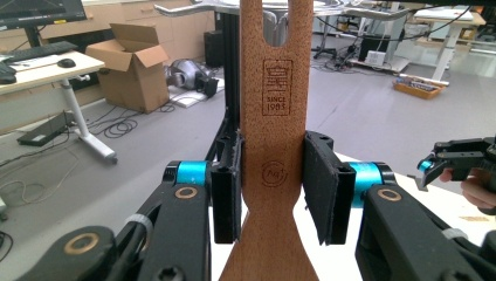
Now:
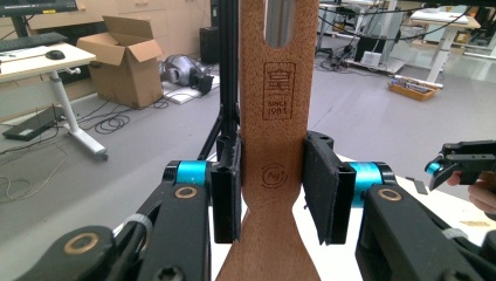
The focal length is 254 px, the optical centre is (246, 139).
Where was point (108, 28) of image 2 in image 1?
[115, 35]
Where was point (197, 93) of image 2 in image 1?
[202, 96]
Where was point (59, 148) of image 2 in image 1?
[70, 152]
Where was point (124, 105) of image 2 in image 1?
[132, 110]
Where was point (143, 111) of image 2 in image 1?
[150, 115]
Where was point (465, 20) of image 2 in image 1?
[469, 17]
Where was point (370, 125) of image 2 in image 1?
[375, 125]
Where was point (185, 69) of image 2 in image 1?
[190, 73]
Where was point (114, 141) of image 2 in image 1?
[122, 144]
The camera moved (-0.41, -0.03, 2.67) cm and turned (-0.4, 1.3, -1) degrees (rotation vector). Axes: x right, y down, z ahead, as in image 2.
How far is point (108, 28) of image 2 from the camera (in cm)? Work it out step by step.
Match in image 1: (115, 35)
Lens distortion: small
Without the rotation = (115, 35) rotated by (0.4, -1.3, 1) degrees = (109, 29)
Parallax in x = 109 - 108 = 1 px, too small to triangulate
Depth by eye ≈ 217.3 cm
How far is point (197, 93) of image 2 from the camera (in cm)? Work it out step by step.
Match in image 1: (202, 96)
Lens distortion: small
Without the rotation = (202, 96) rotated by (0.4, -1.3, 1) degrees = (197, 93)
Parallax in x = 197 - 197 = 0 px, too small to triangulate
Depth by eye ≈ 241.8 cm
